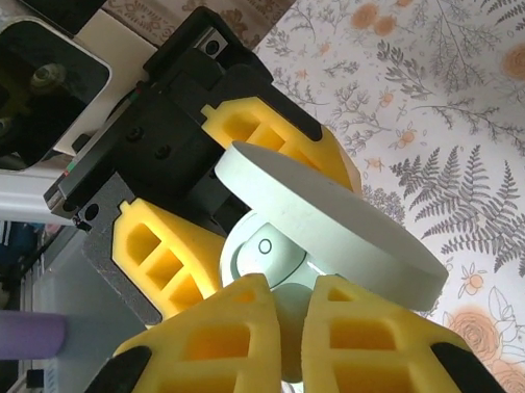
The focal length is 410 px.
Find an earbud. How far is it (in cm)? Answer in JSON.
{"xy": [269, 253], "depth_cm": 10.9}
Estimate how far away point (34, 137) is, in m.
0.11
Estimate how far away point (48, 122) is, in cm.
11.4
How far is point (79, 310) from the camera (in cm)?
68.6
